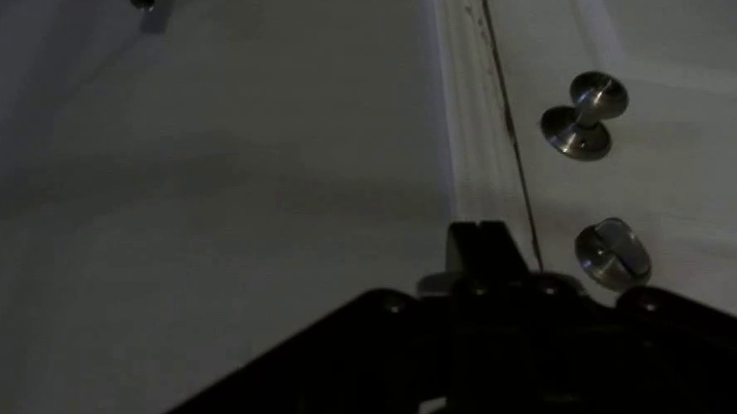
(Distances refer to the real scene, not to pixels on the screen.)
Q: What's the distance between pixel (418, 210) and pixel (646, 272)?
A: 7.2 in
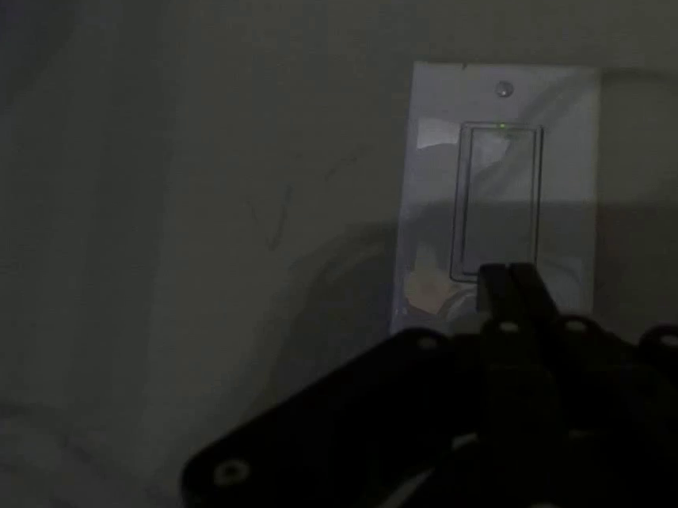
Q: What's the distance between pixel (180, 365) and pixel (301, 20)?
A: 6.4 in
